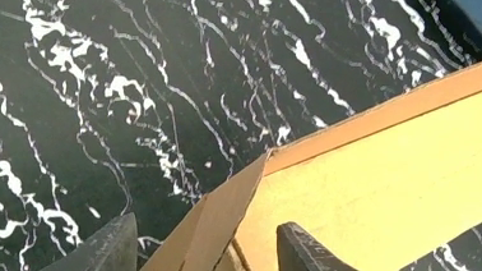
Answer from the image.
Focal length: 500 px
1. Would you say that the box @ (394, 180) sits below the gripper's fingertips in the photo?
no
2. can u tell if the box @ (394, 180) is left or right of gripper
right
